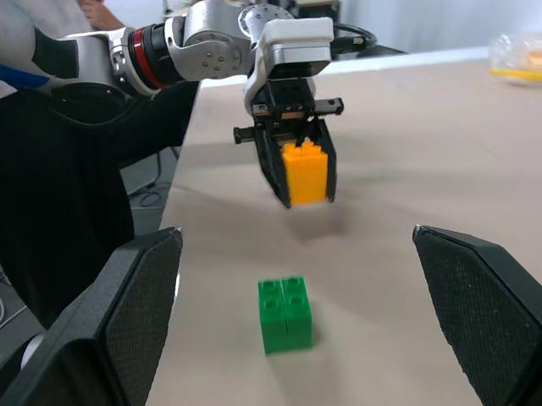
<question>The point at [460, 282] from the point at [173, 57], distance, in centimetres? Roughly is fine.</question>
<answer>About 32 centimetres.</answer>
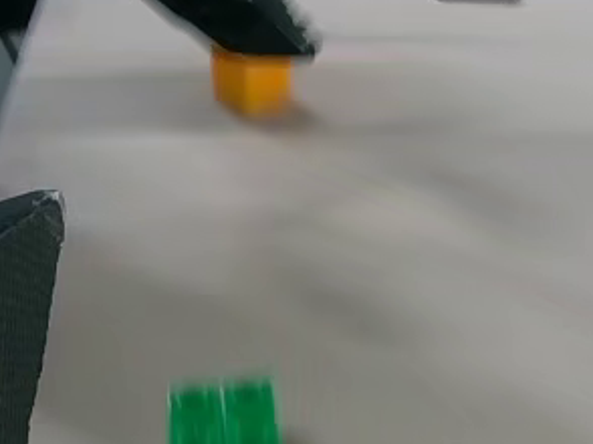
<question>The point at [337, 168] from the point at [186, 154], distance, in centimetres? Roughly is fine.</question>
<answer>About 7 centimetres.</answer>
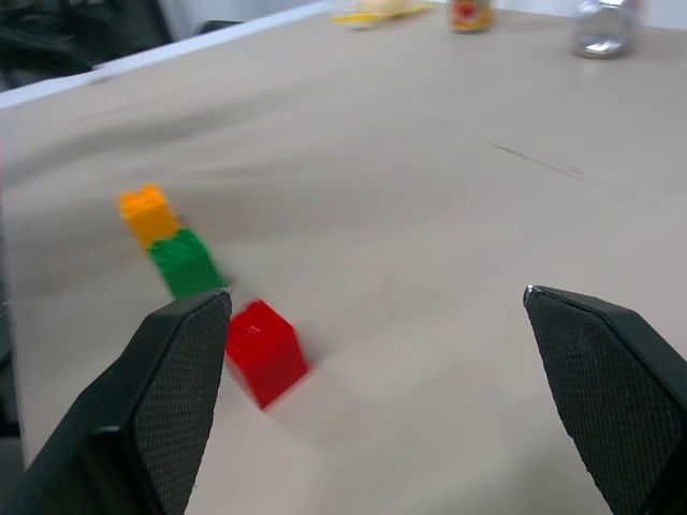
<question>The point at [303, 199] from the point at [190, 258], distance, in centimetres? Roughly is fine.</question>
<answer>About 11 centimetres.</answer>
